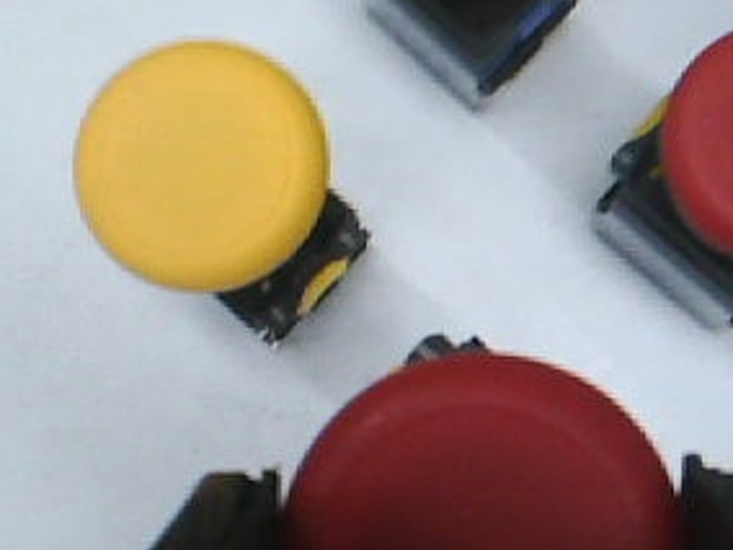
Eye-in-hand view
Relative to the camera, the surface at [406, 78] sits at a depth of 27.3cm.
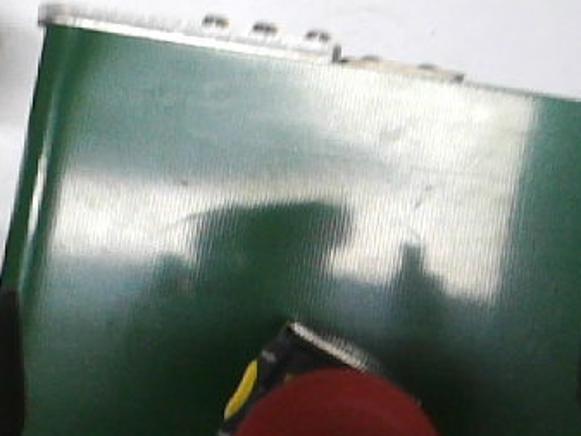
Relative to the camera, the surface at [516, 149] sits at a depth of 21.9cm.
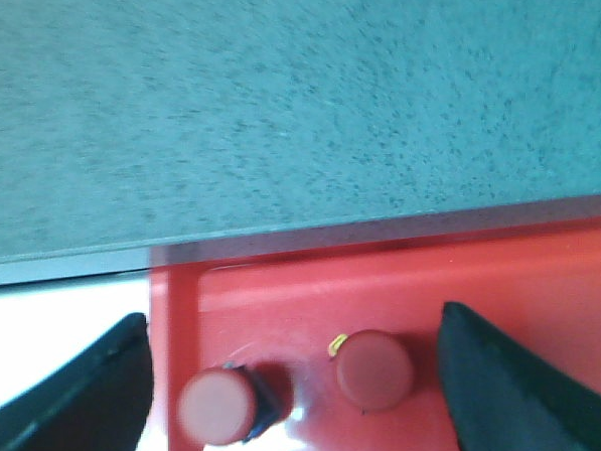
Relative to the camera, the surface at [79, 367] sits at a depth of 8.9cm.
